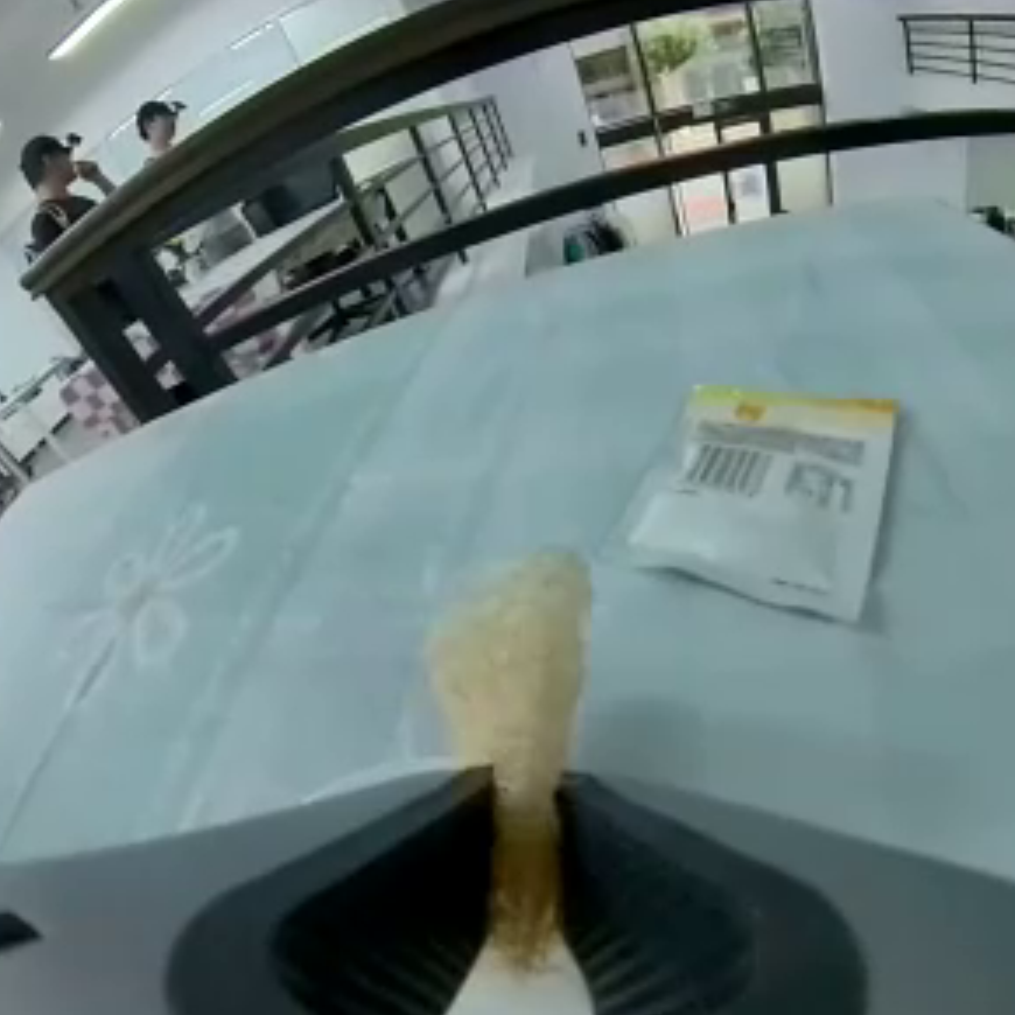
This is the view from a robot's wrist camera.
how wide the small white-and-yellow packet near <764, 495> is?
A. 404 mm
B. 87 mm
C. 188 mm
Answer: B. 87 mm
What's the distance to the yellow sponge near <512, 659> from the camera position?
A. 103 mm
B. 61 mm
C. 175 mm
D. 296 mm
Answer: A. 103 mm
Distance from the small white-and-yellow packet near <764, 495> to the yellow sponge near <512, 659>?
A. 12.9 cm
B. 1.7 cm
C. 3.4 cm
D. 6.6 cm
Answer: A. 12.9 cm
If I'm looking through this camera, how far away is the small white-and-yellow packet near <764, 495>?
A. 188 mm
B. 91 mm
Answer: A. 188 mm
